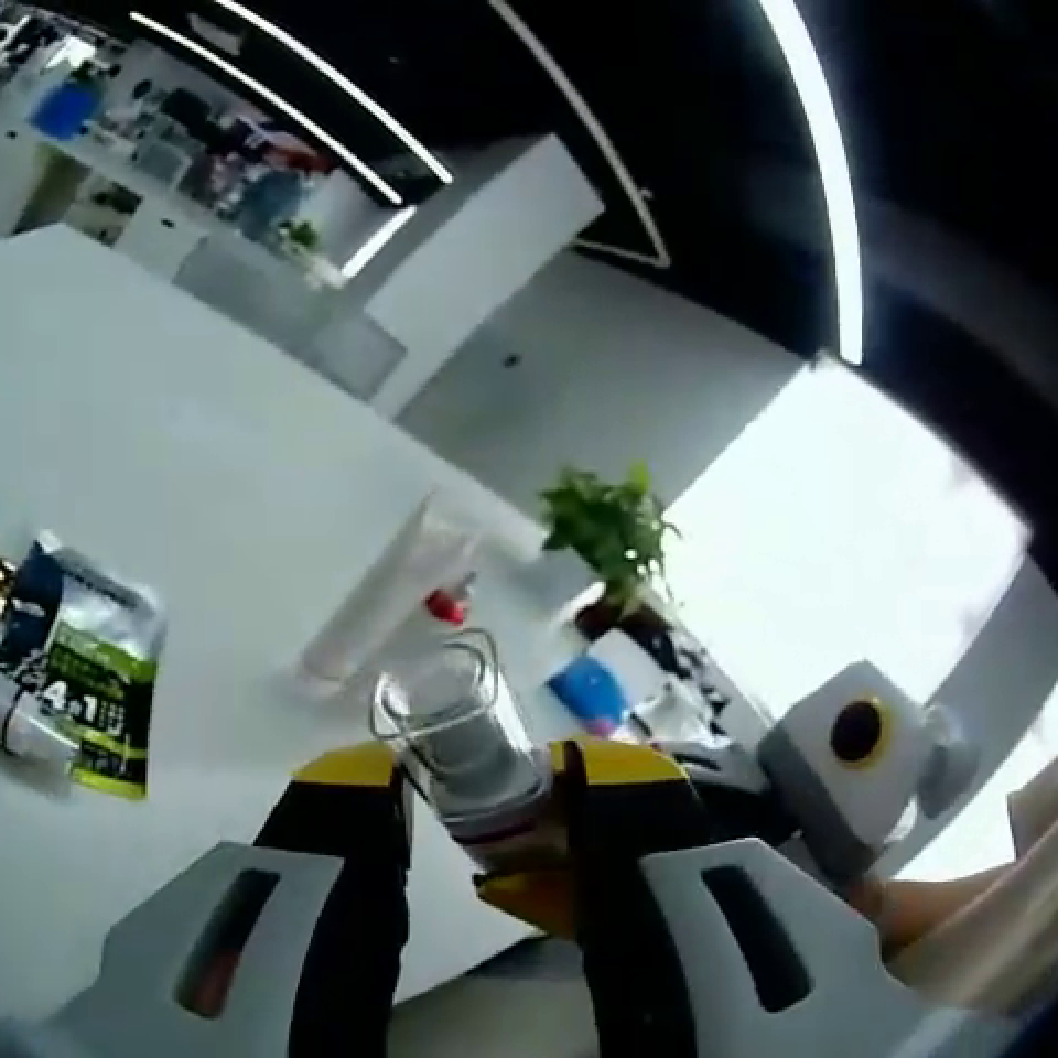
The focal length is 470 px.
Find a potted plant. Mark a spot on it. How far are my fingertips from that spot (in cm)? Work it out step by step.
Where the fingertips would meet: pixel (465, 722), depth ≈ 12.4 cm
Potted plant: pixel (616, 527), depth ≈ 100.7 cm
Ahead = object depth - fingertip depth = 100.7 - 12.4 = 88.3 cm
Right of the fingertips ≈ 31.7 cm
Down from the fingertips ≈ -8.3 cm
Straight-line distance = sqrt(ahead^2 + right^2 + down^2) = sqrt(88.3^2 + 31.7^2 + (-8.3)^2) = 94.2 cm
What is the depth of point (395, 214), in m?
4.415
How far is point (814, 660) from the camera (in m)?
1.759
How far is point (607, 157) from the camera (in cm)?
196.8
